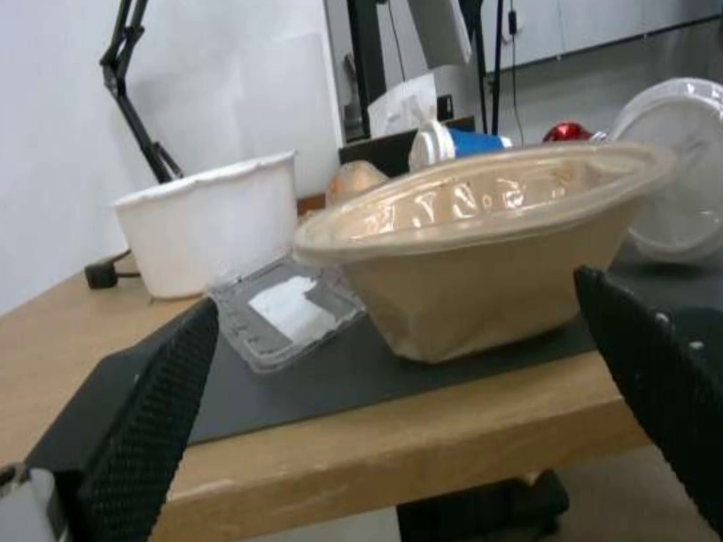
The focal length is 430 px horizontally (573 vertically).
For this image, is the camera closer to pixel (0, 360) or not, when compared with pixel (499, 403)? No
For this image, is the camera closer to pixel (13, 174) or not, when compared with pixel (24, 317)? No
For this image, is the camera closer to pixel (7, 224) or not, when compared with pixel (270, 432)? No
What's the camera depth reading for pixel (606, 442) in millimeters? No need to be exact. That's 189mm.
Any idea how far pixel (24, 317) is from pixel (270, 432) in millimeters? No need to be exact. It comes to 517mm.
